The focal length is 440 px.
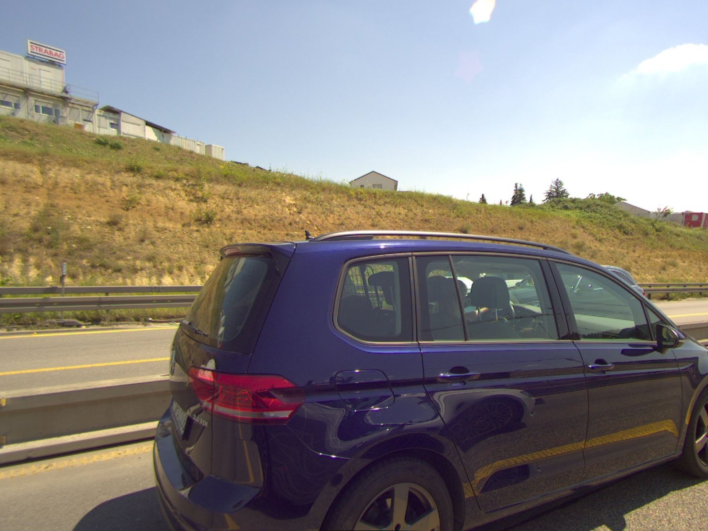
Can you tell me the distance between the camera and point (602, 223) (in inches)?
1513

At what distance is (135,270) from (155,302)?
14.4 meters

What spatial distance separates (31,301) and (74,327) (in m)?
1.19

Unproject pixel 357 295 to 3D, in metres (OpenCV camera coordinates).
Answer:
(0.03, 0.20, 3.05)

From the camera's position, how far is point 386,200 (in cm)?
2779

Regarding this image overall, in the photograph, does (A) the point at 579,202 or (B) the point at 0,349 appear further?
(A) the point at 579,202

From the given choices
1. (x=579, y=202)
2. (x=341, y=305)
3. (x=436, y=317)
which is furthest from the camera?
(x=579, y=202)

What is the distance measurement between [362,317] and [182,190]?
19959mm

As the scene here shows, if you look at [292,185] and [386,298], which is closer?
[386,298]

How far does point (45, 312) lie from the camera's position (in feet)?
34.9

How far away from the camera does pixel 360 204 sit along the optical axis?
2578 cm

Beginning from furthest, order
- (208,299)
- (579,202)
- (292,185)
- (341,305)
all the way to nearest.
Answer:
(579,202)
(292,185)
(341,305)
(208,299)

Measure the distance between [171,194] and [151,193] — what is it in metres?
0.84

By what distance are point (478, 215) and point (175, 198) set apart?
788 inches

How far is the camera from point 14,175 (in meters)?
17.6

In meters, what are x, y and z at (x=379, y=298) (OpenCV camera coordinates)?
(0.13, 0.16, 2.21)

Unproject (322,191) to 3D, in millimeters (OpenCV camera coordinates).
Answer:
(-1749, -4061, 25081)

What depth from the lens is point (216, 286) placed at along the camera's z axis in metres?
1.65

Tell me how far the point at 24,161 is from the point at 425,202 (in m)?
21.4

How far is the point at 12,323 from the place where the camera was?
9.63 meters

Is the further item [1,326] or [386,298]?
[1,326]

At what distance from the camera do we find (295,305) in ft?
5.91

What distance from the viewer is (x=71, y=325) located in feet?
31.9
